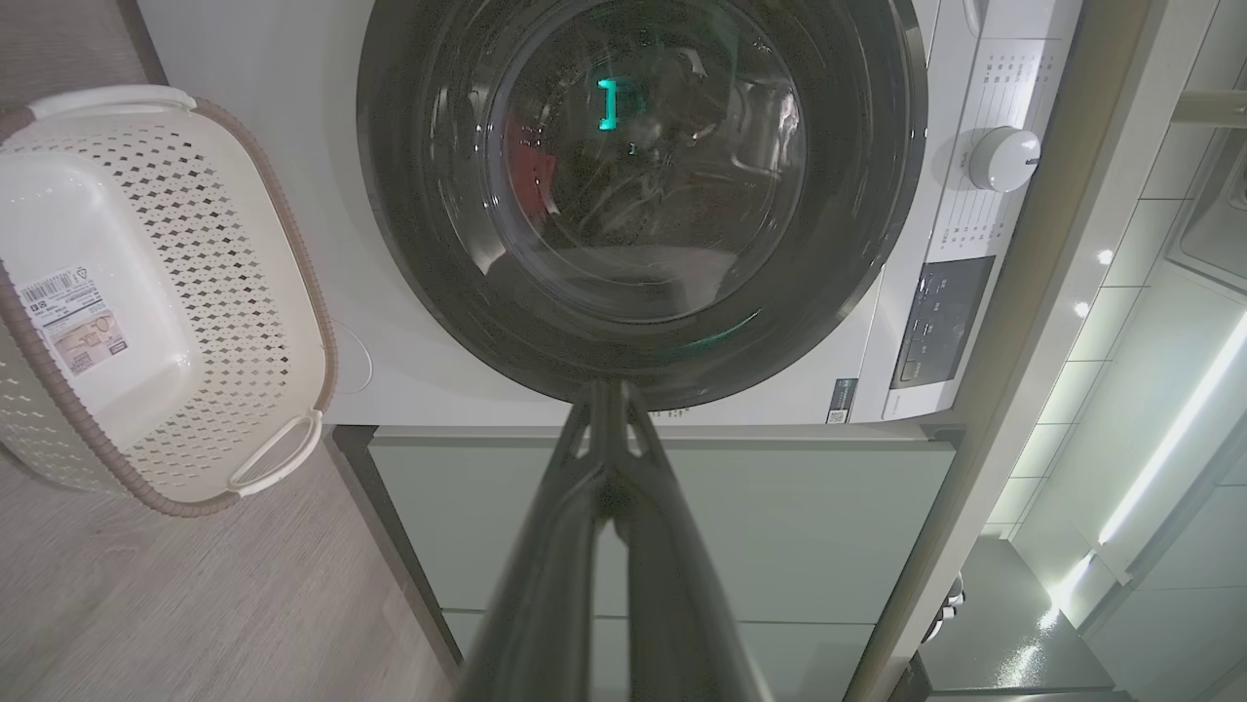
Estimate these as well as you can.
What's the grasp width for the white dial in centimeters? Just the number. -> 5.7
I want to know how far the washing machine at (677, 193) is from the white dial at (1006, 152). Report lengths in centimeters. Just the number. -> 29.6
How far is the washing machine from where the picture was taken in centimeters? Just the number. -> 47.4
How far does the camera sit from the basket in centimeters? Just the number. -> 46.4
